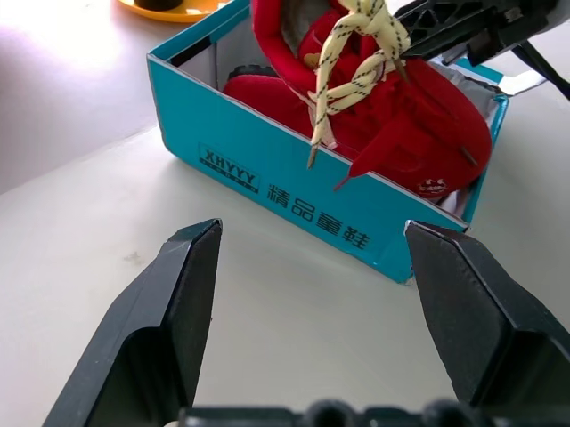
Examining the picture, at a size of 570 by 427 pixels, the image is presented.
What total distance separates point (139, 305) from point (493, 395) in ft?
0.227

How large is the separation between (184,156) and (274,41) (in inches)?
4.91

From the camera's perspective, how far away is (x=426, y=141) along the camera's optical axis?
0.182m

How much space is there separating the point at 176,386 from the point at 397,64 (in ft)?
0.482

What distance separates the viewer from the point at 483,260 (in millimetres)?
73

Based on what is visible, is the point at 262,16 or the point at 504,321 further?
the point at 262,16

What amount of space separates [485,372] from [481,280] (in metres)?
0.017

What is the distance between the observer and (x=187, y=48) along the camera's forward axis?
9.33 inches

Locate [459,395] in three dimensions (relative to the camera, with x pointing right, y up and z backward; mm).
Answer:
(37, -39, -74)

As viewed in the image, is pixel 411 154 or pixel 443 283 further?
pixel 411 154

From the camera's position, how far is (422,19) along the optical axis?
16.6cm

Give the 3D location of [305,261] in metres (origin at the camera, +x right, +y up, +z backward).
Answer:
(0.015, -0.032, -0.240)

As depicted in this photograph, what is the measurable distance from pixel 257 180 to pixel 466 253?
180 mm

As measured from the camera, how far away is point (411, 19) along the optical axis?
0.167 metres

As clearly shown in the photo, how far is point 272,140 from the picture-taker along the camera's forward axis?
0.672ft

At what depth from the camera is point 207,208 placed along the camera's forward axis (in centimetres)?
25.8

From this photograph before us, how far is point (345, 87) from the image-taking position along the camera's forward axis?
0.153 meters

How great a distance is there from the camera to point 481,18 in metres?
0.162

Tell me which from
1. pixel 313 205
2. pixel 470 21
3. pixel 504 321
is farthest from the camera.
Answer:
pixel 313 205

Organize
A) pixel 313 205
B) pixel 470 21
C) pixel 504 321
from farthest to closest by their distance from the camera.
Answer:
pixel 313 205 > pixel 470 21 > pixel 504 321

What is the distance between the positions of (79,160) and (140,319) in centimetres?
25.8

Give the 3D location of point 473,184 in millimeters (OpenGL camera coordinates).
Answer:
(113, 18, -207)

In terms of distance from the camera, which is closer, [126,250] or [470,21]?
[470,21]
